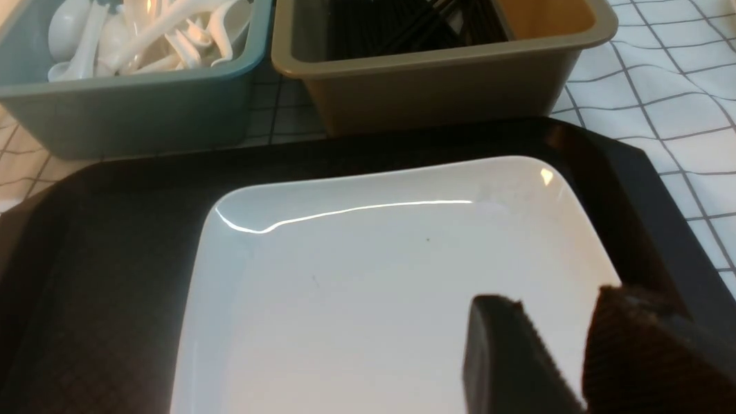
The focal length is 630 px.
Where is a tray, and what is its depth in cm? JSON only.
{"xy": [57, 342], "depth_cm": 40.0}
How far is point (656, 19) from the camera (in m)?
0.59
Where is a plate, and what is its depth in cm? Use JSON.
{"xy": [347, 262], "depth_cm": 41.5}
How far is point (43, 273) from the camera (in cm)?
44.1
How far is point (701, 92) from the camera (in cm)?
49.6
